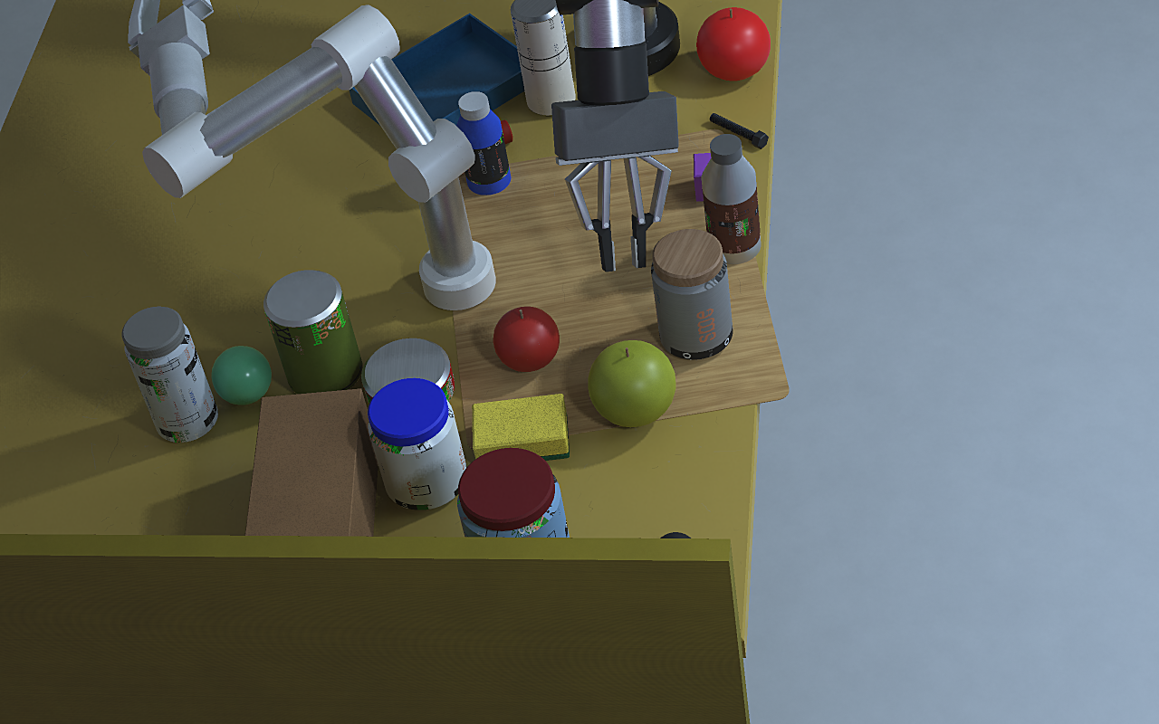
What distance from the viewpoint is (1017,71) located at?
3199 millimetres

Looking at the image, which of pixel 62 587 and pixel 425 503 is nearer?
pixel 62 587

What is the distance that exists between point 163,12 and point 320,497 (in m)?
0.877

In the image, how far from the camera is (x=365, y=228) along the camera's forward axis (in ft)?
7.121

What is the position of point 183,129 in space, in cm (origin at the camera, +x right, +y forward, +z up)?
(-36.0, 191.0, 21.1)

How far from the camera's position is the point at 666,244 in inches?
76.25

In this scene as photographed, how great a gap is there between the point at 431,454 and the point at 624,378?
0.617 feet

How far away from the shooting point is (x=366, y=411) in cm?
191.2

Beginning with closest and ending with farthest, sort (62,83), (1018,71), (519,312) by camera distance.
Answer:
(519,312) < (62,83) < (1018,71)

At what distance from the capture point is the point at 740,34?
2206mm

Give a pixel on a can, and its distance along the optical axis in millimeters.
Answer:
(542,54), 2189 millimeters

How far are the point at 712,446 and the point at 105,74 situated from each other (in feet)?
2.994

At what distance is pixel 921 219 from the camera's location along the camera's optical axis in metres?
3.007

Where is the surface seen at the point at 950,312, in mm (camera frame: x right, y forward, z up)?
(508, 2878, 68)

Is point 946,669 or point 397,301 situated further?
point 946,669

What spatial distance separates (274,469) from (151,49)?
1.502 feet

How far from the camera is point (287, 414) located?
188.7 cm

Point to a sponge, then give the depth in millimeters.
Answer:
(522, 426), 1919 millimeters

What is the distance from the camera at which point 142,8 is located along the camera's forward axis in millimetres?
2085
